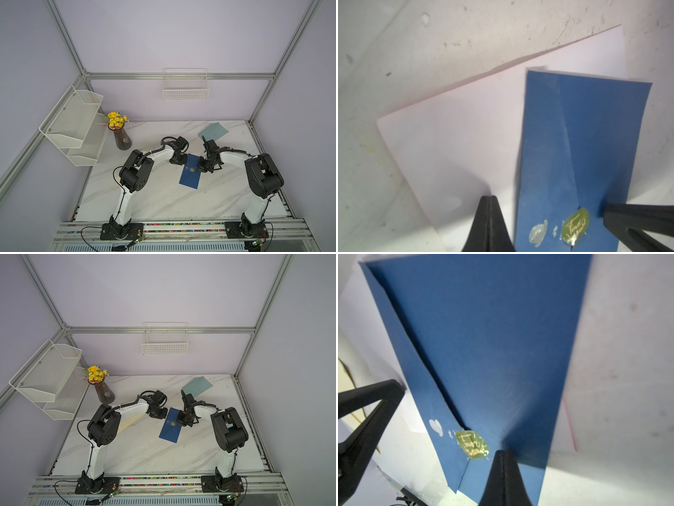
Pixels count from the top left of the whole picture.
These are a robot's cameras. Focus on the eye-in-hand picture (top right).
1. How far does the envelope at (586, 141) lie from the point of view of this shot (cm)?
11.7
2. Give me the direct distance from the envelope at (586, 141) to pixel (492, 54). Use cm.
9.2
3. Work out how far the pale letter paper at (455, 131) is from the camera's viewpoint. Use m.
0.083
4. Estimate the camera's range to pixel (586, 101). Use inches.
4.4
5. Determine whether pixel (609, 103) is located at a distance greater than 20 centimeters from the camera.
no
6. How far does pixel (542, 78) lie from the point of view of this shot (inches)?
3.8
